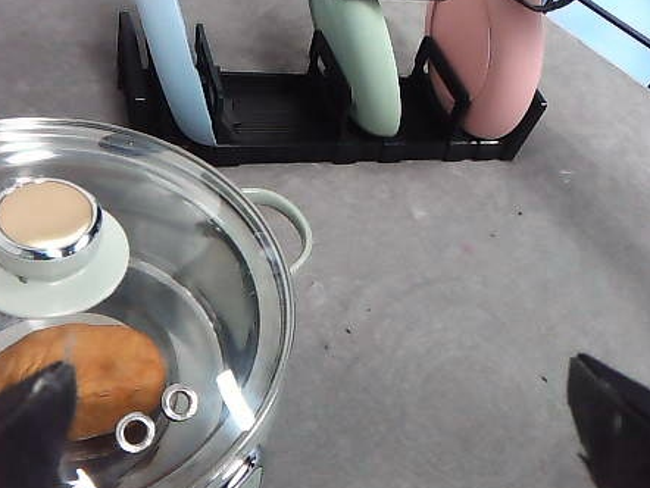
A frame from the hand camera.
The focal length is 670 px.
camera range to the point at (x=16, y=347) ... 36.0 cm
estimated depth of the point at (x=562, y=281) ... 62.4 cm
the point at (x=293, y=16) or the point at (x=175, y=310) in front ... The point at (x=175, y=310)
